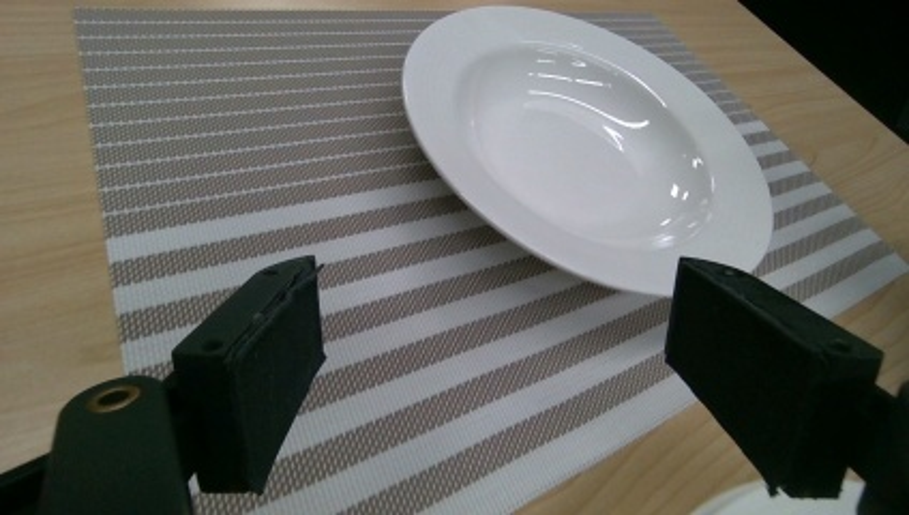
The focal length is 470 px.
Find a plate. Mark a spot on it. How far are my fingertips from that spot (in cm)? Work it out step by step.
Where the fingertips would meet: at (494, 288), depth ~ 11.4 cm
Plate: at (575, 140), depth ~ 28.9 cm
Forward = object depth - fingertip depth = 28.9 - 11.4 = 17.5 cm
Right of the fingertips ~ 6.5 cm
Down from the fingertips ~ -8.0 cm
Straight-line distance = sqrt(forward**2 + right**2 + down**2) = sqrt(17.5**2 + 6.5**2 + (-8.0)**2) = 20.3 cm
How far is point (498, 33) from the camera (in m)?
0.280
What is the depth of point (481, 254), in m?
0.225
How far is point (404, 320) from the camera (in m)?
0.194
